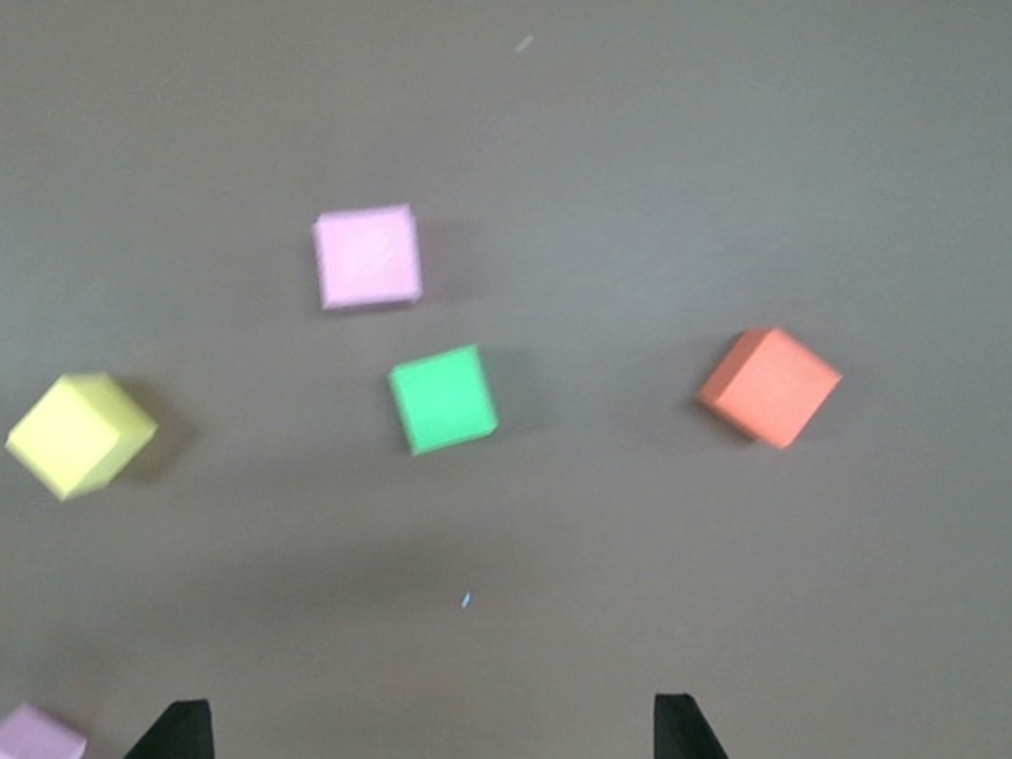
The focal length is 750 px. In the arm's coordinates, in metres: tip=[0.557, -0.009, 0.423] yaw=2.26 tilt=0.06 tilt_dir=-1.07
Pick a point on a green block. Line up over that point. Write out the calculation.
Green block: pixel (443, 398)
Spot straight below the gripper: (498, 456)
Offset right in the picture ≈ -0.036 m
Offset up in the picture ≈ 0.049 m
Picture right, in the arm's axes = (cos(yaw), sin(yaw)) = (cos(2.26), sin(2.26)) = (-0.636, 0.772)
Picture up, in the arm's axes = (-sin(yaw), cos(yaw)) = (-0.772, -0.636)
Move = offset right * picture right + offset up * picture up = -0.036 * (-0.636, 0.772) + 0.049 * (-0.772, -0.636) = (-0.015, -0.059) m
New position = tip + move = (0.557, -0.009) + (-0.015, -0.059) = (0.542, -0.068) m
Distance to move = sqrt((-0.015)^2 + (-0.059)^2) = 0.061 m
Lined up before moving (within 0.02 m)? 0.061 >= 0.02, so no
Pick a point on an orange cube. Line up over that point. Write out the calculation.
Orange cube: pixel (769, 385)
Spot straight below the gripper: (498, 456)
Offset right in the picture ≈ 0.191 m
Offset up in the picture ≈ 0.056 m
Picture right, in the arm's axes = (cos(yaw), sin(yaw)) = (cos(2.26), sin(2.26)) = (-0.636, 0.772)
Picture up, in the arm's axes = (-sin(yaw), cos(yaw)) = (-0.772, -0.636)
Move = offset right * picture right + offset up * picture up = 0.191 * (-0.636, 0.772) + 0.056 * (-0.772, -0.636) = (-0.165, 0.112) m
New position = tip + move = (0.557, -0.009) + (-0.165, 0.112) = (0.392, 0.103) m
Distance to move = sqrt((-0.165)^2 + 0.112^2) = 0.199 m
Lined up before moving (within 0.02 m)? 0.199 >= 0.02, so no
